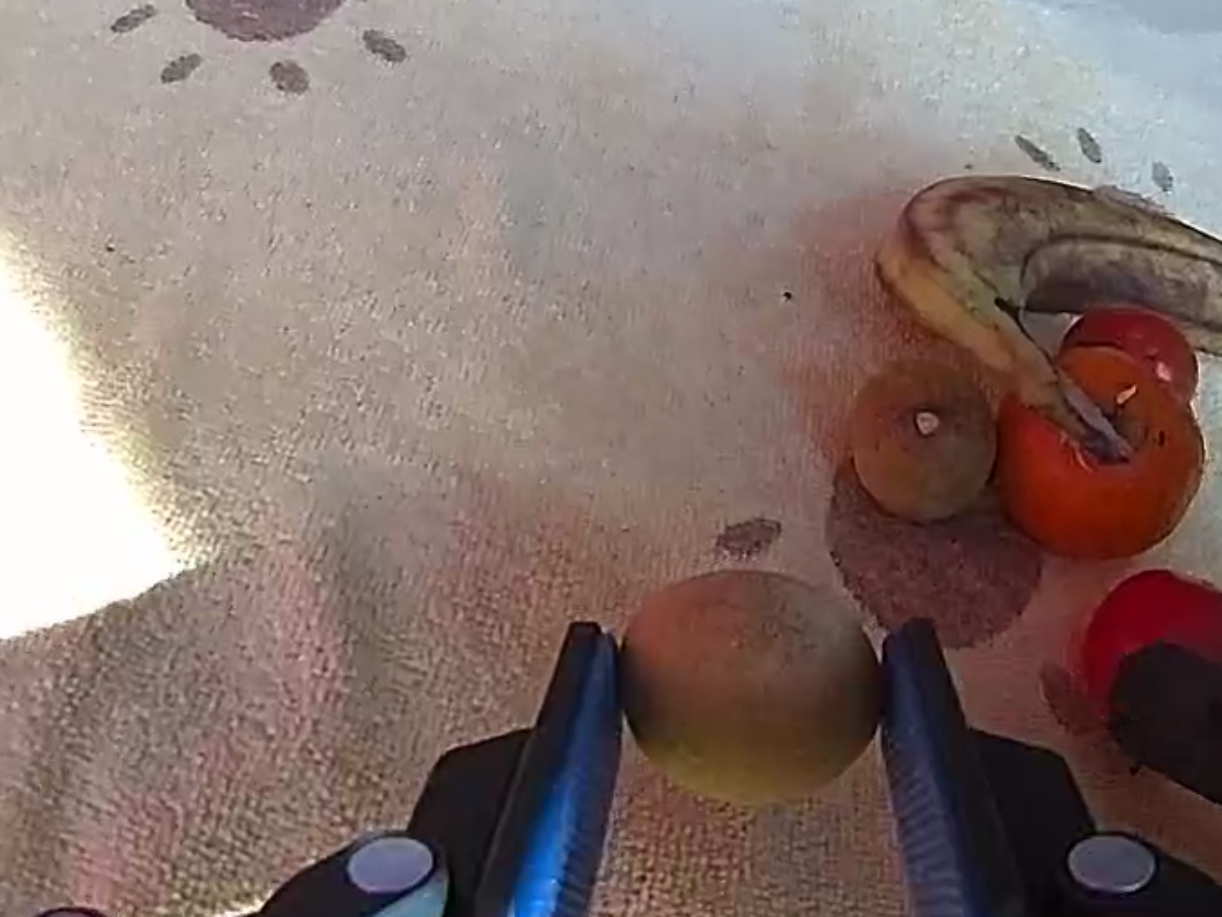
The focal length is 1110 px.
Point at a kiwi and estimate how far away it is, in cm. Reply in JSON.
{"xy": [744, 674], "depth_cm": 11.2}
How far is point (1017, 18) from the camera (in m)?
0.335
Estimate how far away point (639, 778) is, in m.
0.144
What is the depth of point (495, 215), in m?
0.213
